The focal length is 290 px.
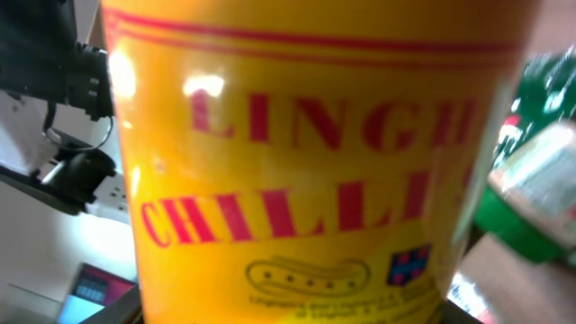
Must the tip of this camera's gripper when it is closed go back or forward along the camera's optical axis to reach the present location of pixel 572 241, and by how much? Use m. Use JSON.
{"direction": "forward", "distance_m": 0.082}

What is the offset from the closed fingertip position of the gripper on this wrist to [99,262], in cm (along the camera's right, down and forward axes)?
(-109.9, 56.3, 161.7)

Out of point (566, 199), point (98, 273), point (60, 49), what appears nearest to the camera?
point (566, 199)

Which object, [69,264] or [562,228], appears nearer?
[562,228]

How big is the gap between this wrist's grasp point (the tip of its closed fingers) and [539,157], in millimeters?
195

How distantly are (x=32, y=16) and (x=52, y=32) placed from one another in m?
0.016

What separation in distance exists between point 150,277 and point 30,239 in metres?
2.246

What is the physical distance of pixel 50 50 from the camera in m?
0.221

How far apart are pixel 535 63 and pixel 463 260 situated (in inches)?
7.83

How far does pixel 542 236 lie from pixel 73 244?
2.120 metres

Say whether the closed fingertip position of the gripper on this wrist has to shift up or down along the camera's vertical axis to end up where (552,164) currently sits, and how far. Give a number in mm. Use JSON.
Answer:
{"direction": "up", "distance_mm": 33}

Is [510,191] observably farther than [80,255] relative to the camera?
No

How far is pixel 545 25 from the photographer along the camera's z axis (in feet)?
1.075

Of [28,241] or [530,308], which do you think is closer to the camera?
[530,308]

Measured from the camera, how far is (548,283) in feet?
0.679

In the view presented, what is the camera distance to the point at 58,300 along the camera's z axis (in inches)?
69.07

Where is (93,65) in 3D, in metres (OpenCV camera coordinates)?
(-0.158, -0.079, 0.238)

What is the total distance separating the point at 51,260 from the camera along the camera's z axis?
172.2 cm

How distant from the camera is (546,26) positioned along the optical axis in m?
0.326

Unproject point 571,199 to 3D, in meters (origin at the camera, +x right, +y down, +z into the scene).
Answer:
(0.169, 0.023, 0.171)

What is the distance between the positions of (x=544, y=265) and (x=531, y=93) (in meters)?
0.161

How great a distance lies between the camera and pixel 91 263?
171.6cm

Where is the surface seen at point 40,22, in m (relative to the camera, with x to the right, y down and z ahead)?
(-0.168, -0.096, 0.199)

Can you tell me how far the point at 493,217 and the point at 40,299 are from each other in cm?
239.5

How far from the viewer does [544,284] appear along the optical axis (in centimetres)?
20.8

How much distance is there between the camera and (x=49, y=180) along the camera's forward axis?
39.1 cm

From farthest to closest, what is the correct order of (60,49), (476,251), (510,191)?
1. (476,251)
2. (60,49)
3. (510,191)
